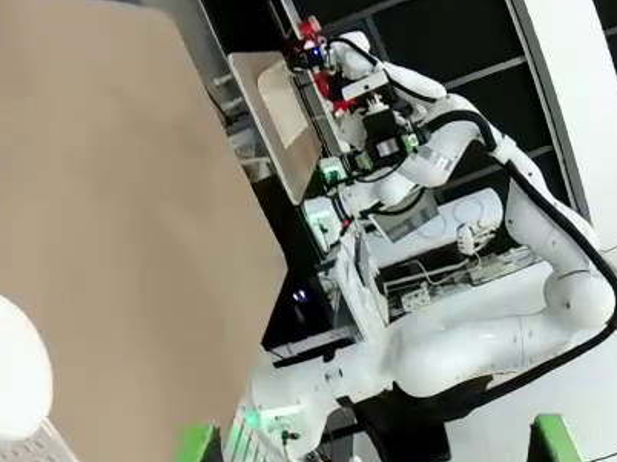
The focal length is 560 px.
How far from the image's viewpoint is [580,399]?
318.3 cm

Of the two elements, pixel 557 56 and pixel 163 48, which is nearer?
pixel 163 48

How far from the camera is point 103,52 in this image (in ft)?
2.325

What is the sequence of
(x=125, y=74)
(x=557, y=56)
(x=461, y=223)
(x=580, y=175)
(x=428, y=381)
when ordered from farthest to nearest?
(x=580, y=175) > (x=557, y=56) > (x=461, y=223) > (x=428, y=381) > (x=125, y=74)

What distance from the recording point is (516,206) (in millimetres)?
959

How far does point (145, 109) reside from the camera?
0.785m

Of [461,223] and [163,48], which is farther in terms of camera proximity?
[461,223]

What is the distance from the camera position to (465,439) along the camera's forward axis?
339.2 cm

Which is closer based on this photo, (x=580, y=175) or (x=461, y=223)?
(x=461, y=223)

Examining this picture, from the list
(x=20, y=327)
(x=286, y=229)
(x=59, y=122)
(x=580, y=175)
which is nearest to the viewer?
(x=20, y=327)

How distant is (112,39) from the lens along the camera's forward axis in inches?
29.75

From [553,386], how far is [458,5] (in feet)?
10.558

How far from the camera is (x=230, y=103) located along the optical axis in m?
4.302

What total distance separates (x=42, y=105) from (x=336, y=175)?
227.1 centimetres

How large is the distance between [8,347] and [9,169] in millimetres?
344

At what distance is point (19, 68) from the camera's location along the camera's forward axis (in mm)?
507

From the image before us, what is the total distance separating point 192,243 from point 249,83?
1339 mm

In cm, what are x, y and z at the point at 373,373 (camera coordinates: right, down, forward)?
(12.0, 26.6, 100.9)

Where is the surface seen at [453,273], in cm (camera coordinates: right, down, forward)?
(138.6, 40.5, 518.3)

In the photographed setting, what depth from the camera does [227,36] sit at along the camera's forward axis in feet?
15.601

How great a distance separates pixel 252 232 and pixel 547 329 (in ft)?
1.891

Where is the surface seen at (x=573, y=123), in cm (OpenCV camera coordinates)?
(226.1, -97.3, 437.6)

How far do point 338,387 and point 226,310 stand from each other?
33.1 cm
